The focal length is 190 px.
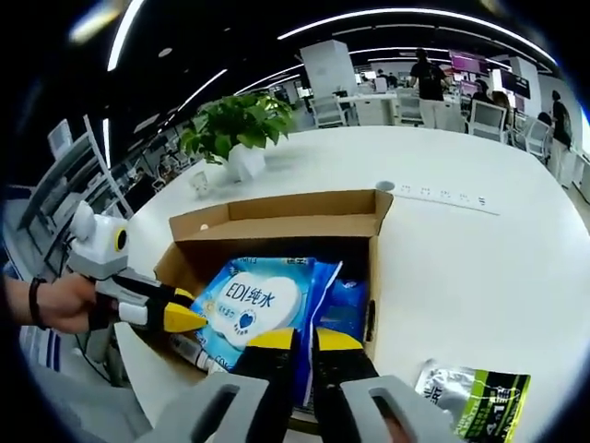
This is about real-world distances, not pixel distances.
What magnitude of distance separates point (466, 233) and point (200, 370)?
0.42 meters

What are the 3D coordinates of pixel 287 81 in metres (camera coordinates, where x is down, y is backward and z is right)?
(-4.450, -4.247, -0.473)

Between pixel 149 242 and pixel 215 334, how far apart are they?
1.996 ft

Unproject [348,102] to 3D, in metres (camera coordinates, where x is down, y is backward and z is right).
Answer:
(-2.213, -2.591, 0.742)

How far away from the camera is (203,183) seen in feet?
2.07

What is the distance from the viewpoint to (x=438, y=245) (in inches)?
9.07

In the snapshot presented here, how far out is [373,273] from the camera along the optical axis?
0.432 feet

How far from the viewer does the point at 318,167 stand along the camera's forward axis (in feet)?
1.74

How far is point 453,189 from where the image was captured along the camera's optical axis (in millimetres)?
307

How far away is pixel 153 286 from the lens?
7.20 inches

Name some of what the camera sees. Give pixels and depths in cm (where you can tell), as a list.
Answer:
- potted plant (240, 129): 48.2 cm
- pack (253, 309): 14.4 cm
- green-and-silver packet (475, 398)
- box (277, 217)
- power strip (442, 197): 30.1 cm

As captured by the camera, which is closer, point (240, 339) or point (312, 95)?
point (240, 339)

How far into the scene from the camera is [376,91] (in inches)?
143.64

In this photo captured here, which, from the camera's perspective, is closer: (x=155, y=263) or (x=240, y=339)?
(x=240, y=339)

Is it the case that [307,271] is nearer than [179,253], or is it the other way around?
[307,271]

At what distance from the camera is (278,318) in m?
0.13

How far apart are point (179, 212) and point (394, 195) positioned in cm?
70.6

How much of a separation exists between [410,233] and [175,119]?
6459 mm
